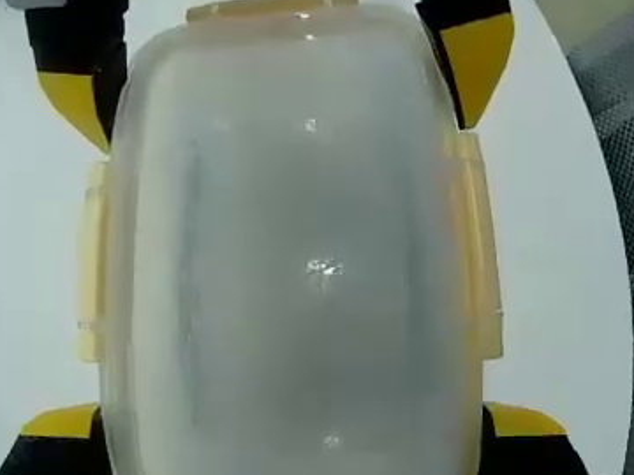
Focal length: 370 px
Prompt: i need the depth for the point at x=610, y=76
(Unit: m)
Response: 0.165 meters

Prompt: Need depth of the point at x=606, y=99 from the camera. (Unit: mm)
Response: 174 millimeters

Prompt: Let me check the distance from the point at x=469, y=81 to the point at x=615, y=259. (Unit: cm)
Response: 14.4 centimeters

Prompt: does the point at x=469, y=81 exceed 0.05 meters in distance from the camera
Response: yep

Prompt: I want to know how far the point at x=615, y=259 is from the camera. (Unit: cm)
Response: 15.4 centimeters

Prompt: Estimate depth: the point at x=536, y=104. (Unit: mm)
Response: 175 millimeters

